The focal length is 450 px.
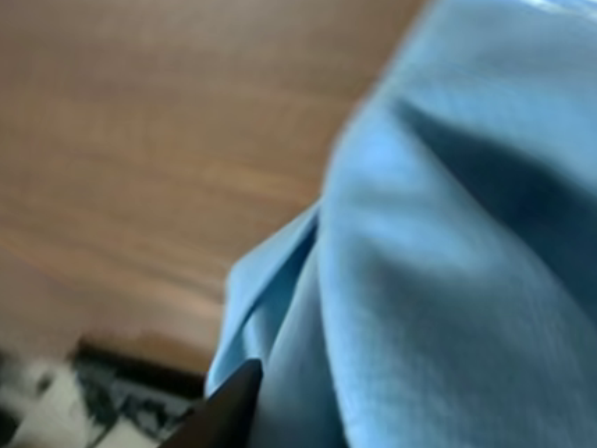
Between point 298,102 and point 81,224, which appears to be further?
point 81,224

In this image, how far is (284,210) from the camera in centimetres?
26.4

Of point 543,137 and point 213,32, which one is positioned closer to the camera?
point 543,137

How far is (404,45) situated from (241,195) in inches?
4.96

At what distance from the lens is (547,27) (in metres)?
0.156

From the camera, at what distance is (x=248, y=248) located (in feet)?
0.955

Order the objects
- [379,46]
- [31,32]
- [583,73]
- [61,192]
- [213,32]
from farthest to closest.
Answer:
[61,192] → [31,32] → [213,32] → [379,46] → [583,73]

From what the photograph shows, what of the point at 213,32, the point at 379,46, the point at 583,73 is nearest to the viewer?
the point at 583,73

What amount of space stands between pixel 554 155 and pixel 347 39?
100 mm

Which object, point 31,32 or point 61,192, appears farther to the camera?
point 61,192

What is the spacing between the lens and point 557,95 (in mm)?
154

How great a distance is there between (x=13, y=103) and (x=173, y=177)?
0.345 feet

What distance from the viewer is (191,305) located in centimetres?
34.4

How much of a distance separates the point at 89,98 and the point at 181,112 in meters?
0.057

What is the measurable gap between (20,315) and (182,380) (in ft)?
0.545

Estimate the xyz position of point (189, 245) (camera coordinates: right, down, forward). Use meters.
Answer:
(-0.071, 0.014, 0.307)

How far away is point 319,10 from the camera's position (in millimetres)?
194

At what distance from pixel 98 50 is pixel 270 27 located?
9.8cm

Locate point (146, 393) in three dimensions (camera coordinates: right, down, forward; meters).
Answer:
(-0.128, 0.144, 0.398)

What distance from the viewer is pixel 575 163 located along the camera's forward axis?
0.514 ft

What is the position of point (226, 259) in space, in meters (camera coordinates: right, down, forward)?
(-0.047, 0.023, 0.304)

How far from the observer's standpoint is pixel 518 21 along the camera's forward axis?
6.28 inches

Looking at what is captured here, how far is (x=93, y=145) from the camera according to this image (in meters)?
0.283
